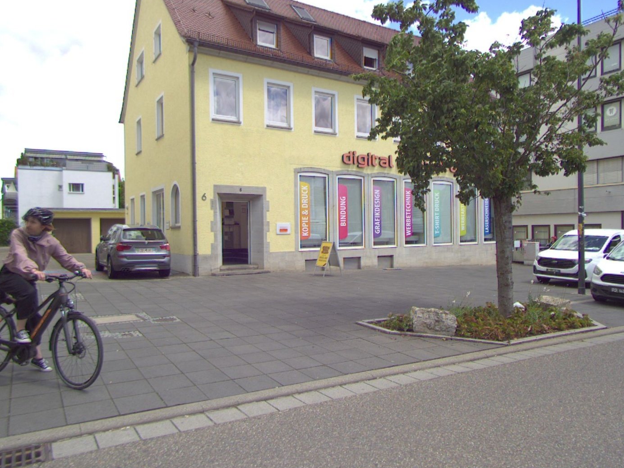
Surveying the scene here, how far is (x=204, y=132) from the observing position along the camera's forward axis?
1445 centimetres

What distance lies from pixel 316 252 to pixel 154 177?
7.43 meters

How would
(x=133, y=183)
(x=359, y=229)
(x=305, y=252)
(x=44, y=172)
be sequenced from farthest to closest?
(x=44, y=172) > (x=133, y=183) > (x=359, y=229) > (x=305, y=252)

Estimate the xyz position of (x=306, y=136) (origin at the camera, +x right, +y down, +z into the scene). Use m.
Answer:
(-0.25, -3.54, 16.68)

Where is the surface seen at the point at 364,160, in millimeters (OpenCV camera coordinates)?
(2118, -2881, 18297)

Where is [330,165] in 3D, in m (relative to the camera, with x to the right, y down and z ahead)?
(0.69, -2.57, 17.36)

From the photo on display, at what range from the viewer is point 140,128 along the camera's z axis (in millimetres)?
19468

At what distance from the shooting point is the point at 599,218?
27.5 meters

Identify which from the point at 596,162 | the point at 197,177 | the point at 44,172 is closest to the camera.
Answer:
the point at 197,177

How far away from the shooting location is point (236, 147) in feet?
49.5

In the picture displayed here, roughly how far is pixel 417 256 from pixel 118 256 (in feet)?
41.6

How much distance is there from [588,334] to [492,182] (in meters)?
2.78

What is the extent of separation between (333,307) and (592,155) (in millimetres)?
29838

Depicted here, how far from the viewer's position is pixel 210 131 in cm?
1456

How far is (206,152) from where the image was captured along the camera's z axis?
47.7 ft

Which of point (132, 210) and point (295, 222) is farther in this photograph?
point (132, 210)

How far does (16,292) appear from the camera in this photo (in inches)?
161

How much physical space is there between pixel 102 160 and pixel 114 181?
114 inches

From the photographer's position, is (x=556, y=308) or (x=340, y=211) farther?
(x=340, y=211)

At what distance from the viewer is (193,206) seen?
1417 centimetres

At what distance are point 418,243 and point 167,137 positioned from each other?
1149 centimetres

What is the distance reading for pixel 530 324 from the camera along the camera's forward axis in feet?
24.2

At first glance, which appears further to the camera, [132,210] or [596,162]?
[596,162]
